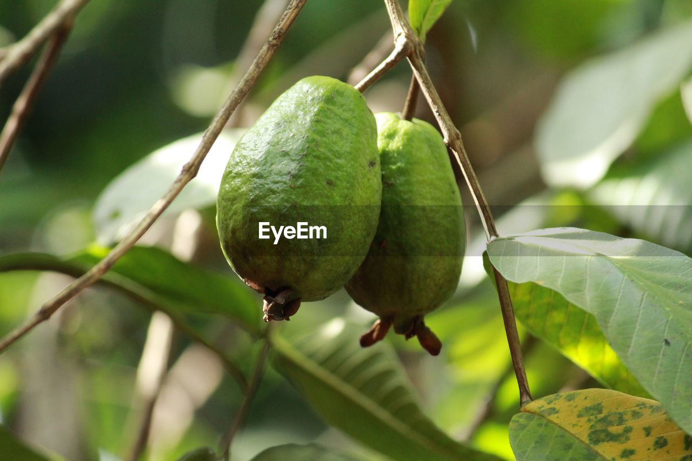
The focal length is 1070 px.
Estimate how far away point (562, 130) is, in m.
0.533
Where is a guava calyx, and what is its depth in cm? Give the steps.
Location: (407, 332)
Opposite edges: (363, 333), (441, 341)
Span in the image = √((441 − 363)² + (341 − 333)²) = 78 px
Actual span ≈ 2.5 cm
Depth = focal length × actual span / span in the image = 1070 × 2.5 / 78 = 34.3 cm
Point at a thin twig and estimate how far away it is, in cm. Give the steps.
Location: (246, 401)
Opposite edges: (223, 458), (268, 340)
Span in the image = √((268 − 223)² + (458 − 340)²) = 126 px
Actual span ≈ 4.5 cm
Depth = focal length × actual span / span in the image = 1070 × 4.5 / 126 = 38.2 cm
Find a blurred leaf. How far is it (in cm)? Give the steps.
Location: (158, 182)
Opposite edges: (94, 222), (244, 131)
Span in the image = √((244 − 94)² + (222 − 131)²) = 175 px
Actual span ≈ 6.6 cm
Depth = focal length × actual span / span in the image = 1070 × 6.6 / 175 = 40.4 cm
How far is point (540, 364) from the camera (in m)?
0.505
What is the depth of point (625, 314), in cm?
27.8
